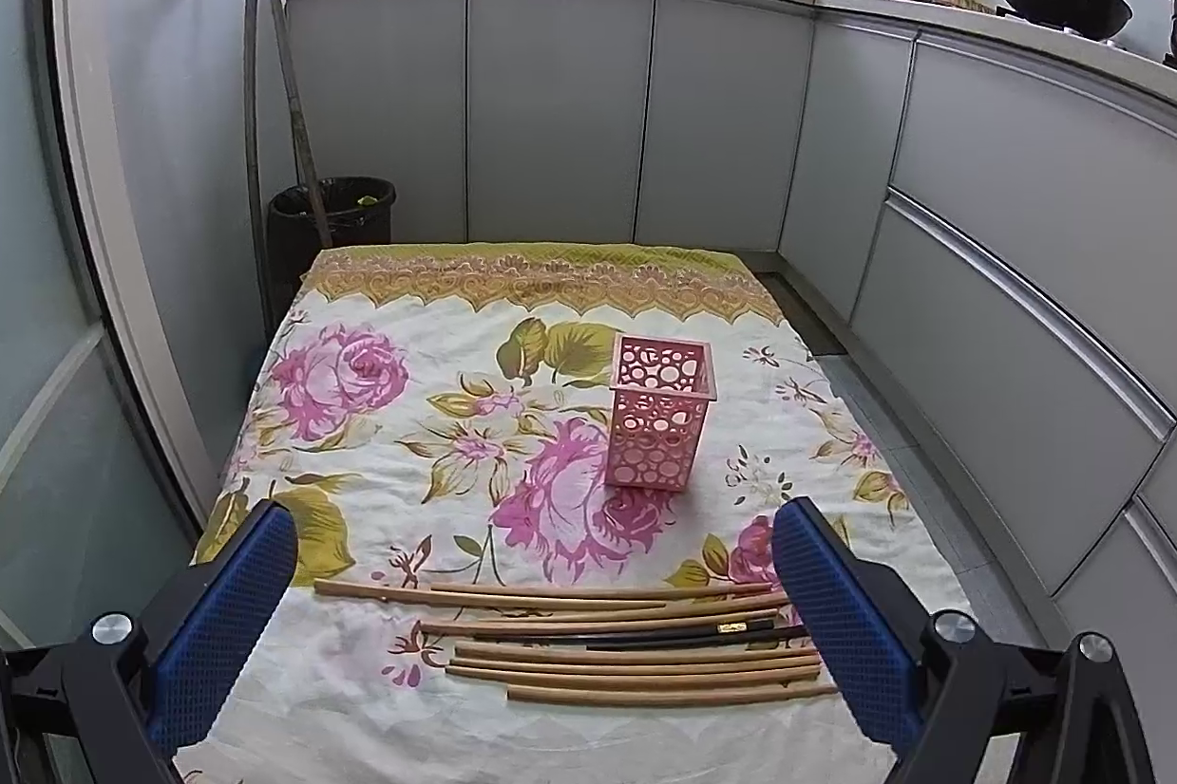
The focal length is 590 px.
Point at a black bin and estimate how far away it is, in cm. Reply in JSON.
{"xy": [355, 221], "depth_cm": 101.1}
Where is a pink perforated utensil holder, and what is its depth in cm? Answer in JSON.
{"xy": [677, 401], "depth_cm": 41.0}
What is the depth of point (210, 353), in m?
0.832
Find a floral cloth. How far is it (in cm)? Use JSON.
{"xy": [429, 432], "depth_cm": 50.8}
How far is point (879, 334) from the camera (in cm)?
103.5
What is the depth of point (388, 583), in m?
0.370
